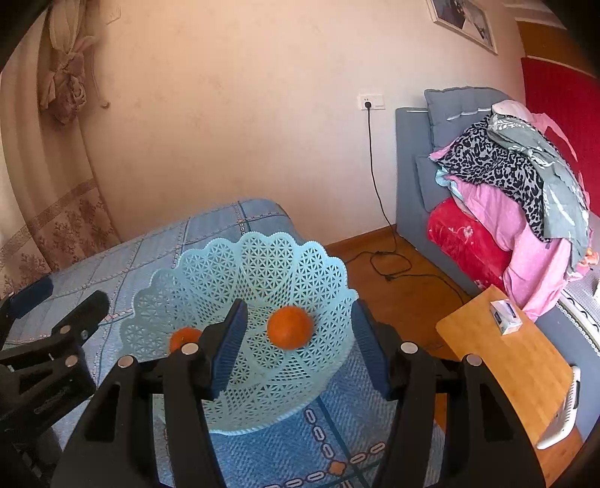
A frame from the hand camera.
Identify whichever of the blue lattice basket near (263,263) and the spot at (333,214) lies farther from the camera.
The spot at (333,214)
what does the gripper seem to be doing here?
picking up or placing fruit
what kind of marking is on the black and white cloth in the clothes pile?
a blotchy, animal-like print
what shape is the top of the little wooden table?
rectangular
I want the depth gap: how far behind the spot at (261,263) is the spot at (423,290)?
About 85 centimetres
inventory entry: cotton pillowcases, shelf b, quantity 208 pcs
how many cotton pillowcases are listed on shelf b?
the entry lists 208 pcs of cotton pillowcases.
